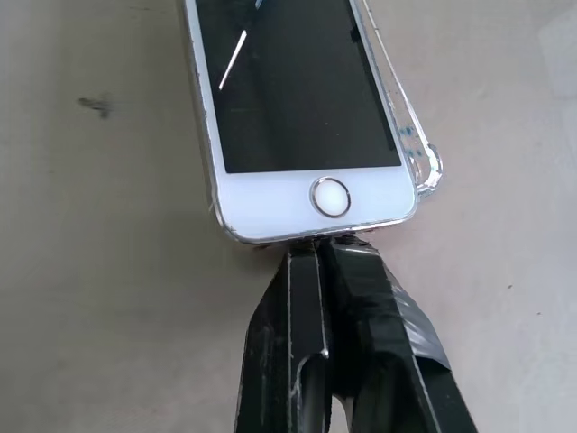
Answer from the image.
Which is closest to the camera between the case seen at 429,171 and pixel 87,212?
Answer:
pixel 87,212
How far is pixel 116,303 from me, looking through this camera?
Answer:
approx. 0.083 metres
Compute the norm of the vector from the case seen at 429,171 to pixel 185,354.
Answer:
approx. 0.094 metres
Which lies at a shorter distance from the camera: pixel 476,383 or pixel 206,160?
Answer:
pixel 206,160
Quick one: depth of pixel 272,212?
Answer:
approx. 0.084 metres
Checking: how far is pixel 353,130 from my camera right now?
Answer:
approx. 0.103 metres
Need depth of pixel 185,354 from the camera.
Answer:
approx. 0.084 metres
